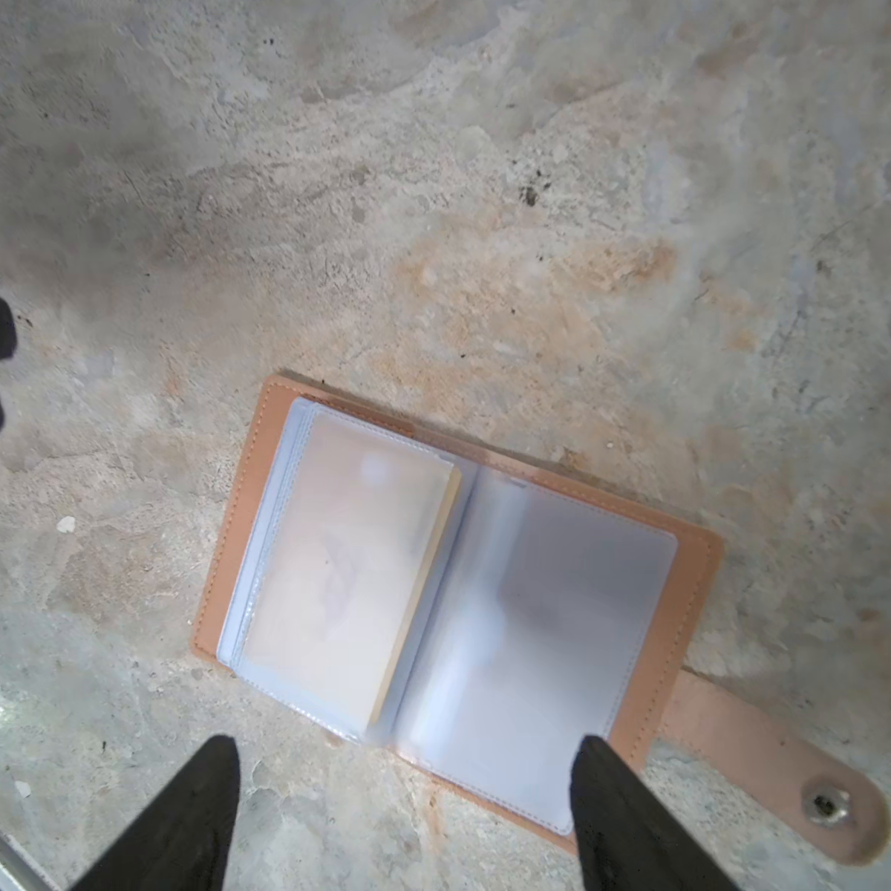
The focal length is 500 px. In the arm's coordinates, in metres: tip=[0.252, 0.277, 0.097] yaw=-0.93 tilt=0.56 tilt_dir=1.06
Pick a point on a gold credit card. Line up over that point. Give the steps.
Gold credit card: at (348, 578)
Spot straight below the gripper: (444, 652)
Offset right in the picture ≈ -0.031 m
Offset up in the picture ≈ 0.022 m
Picture right, in the arm's axes = (cos(yaw), sin(yaw)) = (cos(-0.93), sin(-0.93)) = (0.598, -0.802)
Picture up, in the arm's axes = (-sin(yaw), cos(yaw)) = (0.802, 0.598)
Move = offset right × picture right + offset up × picture up = -0.031 × (0.598, -0.802) + 0.022 × (0.802, 0.598) = (-0.001, 0.038) m
New position = tip + move = (0.252, 0.277) + (-0.001, 0.038) = (0.251, 0.315) m
Distance to move = √((-0.001)² + 0.038²) = 0.038 m
Lined up before moving (within 0.02 m)? 0.038 ≥ 0.02, so no
